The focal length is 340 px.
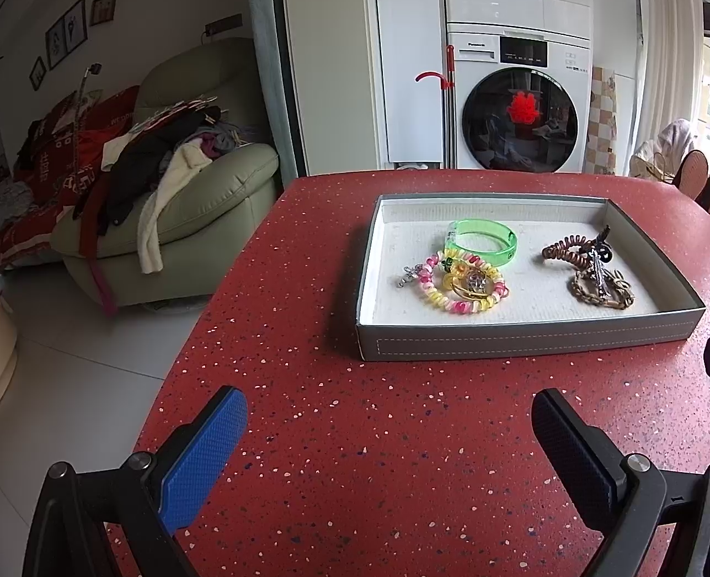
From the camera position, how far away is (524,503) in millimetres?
138

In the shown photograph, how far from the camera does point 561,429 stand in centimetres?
7.5

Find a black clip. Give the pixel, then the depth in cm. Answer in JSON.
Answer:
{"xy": [604, 253], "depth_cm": 27.7}

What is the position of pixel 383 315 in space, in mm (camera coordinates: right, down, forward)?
(22, 21, 267)

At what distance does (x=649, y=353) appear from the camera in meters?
0.19

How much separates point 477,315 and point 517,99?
1234 mm

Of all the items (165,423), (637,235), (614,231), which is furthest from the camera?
(614,231)

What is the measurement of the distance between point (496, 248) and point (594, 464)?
0.29 metres

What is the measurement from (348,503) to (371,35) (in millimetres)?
1129

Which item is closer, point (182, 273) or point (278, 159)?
point (182, 273)

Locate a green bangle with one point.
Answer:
(484, 239)

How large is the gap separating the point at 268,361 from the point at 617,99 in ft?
5.41

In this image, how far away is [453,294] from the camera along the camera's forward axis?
0.27 metres

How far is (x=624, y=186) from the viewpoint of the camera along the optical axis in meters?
0.44

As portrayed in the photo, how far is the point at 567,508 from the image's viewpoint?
0.13m

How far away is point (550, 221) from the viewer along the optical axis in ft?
1.17

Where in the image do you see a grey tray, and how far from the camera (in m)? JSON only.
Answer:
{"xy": [528, 340], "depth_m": 0.204}

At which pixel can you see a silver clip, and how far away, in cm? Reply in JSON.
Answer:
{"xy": [601, 289], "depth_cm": 23.9}

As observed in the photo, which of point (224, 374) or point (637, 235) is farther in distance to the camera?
point (637, 235)

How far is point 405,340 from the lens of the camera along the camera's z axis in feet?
0.71

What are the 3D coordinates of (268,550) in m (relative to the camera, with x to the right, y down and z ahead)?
(-0.050, 0.140, 0.139)

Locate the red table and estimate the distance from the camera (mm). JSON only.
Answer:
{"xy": [384, 493], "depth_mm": 160}
